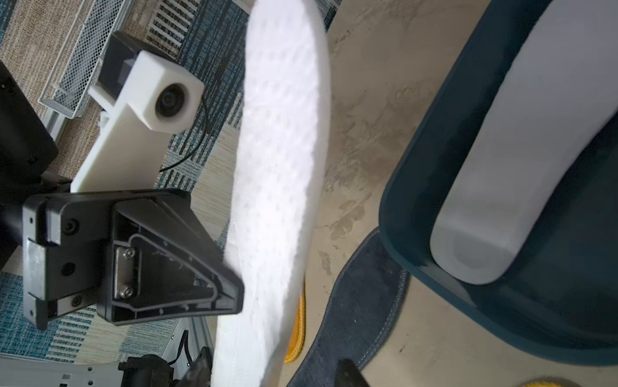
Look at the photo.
[request] From this vantage point, how far off is the spot at (501,368)?
Options: 10 centimetres | 14 centimetres | 21 centimetres | 30 centimetres
[reply] 21 centimetres
[request] Tell me the distance from the viewpoint to the spot at (374,328).
Options: 20 centimetres | 29 centimetres | 41 centimetres | 14 centimetres
[reply] 29 centimetres
[request] So how far away from us is the spot at (390,86) in this picture?
Options: 42 centimetres | 65 centimetres
[reply] 42 centimetres
